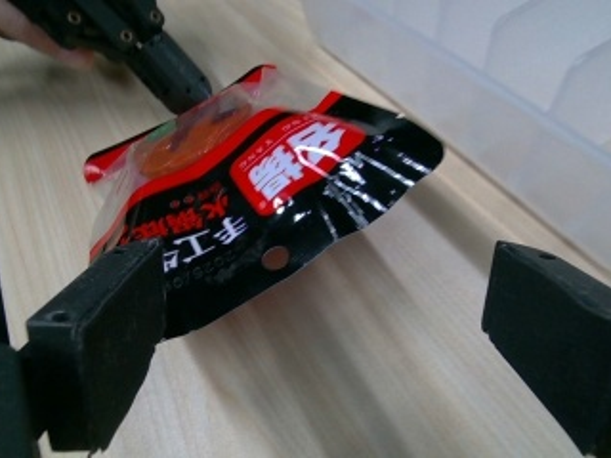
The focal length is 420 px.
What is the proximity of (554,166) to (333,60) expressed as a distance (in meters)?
0.14

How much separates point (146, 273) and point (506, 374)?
0.382 feet

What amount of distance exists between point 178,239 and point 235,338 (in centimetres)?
4.9

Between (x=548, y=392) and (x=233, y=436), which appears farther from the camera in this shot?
(x=233, y=436)

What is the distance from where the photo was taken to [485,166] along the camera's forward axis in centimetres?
17.0

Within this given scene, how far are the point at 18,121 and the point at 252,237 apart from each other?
22.9 centimetres

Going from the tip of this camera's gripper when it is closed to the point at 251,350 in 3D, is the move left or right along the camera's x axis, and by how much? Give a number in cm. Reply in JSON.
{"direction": "left", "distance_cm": 2.3}

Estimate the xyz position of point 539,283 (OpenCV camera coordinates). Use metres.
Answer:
(0.044, 0.010, 0.080)

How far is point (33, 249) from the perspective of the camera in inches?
7.79

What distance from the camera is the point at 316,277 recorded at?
0.540 feet

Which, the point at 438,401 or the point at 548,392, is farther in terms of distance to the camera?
the point at 438,401

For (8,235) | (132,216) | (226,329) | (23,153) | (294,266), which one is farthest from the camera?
(23,153)

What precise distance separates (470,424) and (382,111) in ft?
0.34

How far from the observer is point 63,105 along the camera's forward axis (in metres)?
0.26

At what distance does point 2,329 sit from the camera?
237mm

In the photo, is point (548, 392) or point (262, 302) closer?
point (548, 392)

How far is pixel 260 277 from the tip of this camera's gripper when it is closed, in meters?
0.02

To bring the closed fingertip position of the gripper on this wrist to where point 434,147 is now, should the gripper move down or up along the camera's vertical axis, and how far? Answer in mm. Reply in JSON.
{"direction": "up", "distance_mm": 31}

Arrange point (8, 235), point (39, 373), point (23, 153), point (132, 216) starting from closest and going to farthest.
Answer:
1. point (39, 373)
2. point (132, 216)
3. point (8, 235)
4. point (23, 153)

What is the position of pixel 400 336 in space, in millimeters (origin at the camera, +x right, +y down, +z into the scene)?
(33, 38, 147)

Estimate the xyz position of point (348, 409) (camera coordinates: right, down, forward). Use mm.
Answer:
(14, 59, 137)

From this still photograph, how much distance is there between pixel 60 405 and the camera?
0.06m

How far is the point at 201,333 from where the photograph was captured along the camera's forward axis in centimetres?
16.0

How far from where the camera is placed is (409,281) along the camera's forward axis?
6.19 inches

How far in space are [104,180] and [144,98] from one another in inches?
2.67

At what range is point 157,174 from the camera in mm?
152

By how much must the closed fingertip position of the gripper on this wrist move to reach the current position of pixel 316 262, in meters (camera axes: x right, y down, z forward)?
(0.001, 0.007, 0.056)
